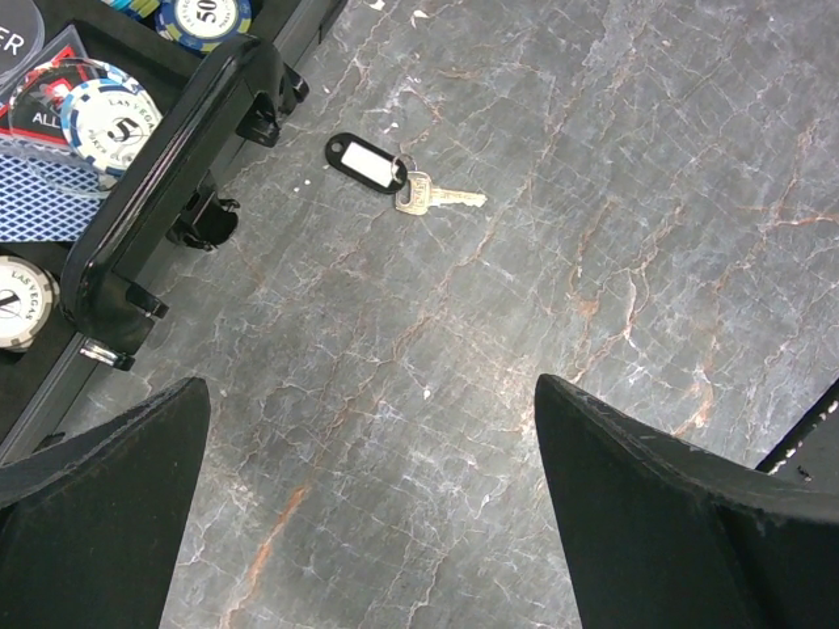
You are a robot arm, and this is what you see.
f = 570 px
The gap between the jaw tips and the small silver key at pixel (426,195) is about 19 cm.
The gap between the jaw tips and the black-tagged key at pixel (357,157) is about 20 cm.
